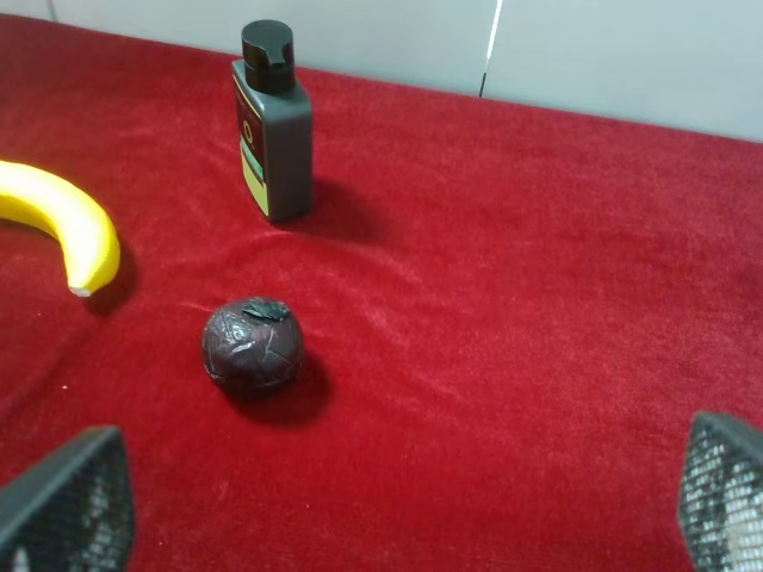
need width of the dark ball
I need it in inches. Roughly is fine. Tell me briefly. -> Approximately 2 inches.
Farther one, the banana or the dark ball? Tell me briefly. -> the banana
